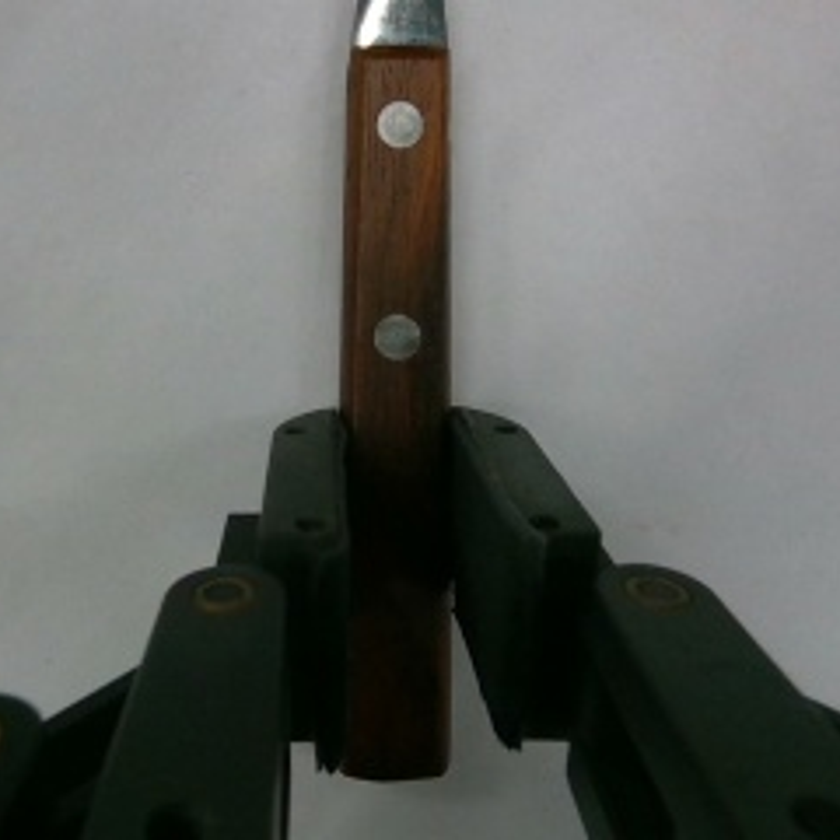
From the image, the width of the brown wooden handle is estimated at 1 cm.
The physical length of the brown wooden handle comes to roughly 9 cm.
